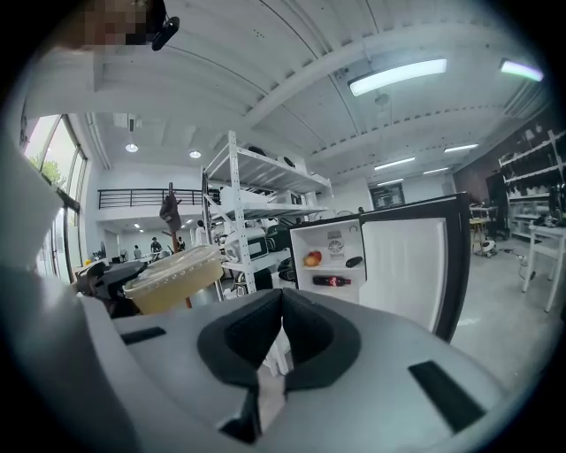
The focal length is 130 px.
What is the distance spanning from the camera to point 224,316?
6.2 cm

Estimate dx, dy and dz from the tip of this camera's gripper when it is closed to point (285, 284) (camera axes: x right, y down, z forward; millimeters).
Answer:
(37, 617, 1291)

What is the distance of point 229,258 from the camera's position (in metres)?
1.041

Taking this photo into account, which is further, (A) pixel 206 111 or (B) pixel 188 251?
(A) pixel 206 111

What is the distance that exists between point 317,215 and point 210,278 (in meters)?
2.588

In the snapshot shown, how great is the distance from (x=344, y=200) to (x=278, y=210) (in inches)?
193.09

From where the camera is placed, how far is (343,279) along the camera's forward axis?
75.0cm

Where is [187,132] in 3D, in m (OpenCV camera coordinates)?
(-2.325, -2.256, 2.487)

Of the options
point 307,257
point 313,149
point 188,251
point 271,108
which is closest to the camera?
point 188,251

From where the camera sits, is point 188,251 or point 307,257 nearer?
point 188,251

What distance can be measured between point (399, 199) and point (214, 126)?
6510 mm

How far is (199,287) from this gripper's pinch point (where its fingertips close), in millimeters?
140

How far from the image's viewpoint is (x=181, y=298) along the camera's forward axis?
0.149 meters

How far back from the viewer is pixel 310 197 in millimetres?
2679

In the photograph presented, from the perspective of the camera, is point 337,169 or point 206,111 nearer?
point 206,111

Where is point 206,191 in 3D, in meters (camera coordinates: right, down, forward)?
(-0.747, -0.318, 1.191)

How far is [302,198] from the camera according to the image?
2.740 m

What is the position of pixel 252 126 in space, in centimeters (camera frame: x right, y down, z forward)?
(-42.8, -139.8, 163.4)

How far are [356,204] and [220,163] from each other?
538.3cm

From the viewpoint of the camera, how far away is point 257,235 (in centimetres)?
107.2

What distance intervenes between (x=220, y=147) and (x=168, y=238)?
4325 mm

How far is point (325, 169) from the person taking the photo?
3.928 m

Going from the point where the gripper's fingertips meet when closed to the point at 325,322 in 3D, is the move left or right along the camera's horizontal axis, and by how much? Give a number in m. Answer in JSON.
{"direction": "right", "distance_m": 0.030}

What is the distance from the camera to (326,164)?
11.974 ft

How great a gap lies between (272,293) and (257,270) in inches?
32.05

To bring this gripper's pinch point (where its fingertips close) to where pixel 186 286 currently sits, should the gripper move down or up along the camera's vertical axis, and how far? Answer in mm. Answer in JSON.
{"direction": "down", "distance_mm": 35}

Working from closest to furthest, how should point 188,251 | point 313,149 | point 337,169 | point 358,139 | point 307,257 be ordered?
point 188,251
point 307,257
point 358,139
point 313,149
point 337,169
